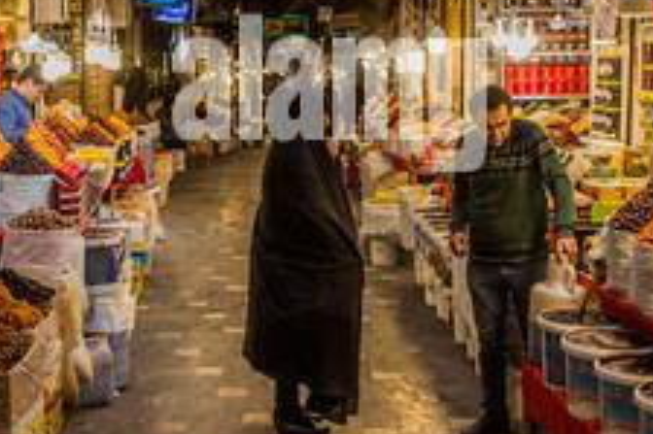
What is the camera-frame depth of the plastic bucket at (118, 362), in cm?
723.0
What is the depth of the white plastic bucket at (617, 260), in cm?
542.2
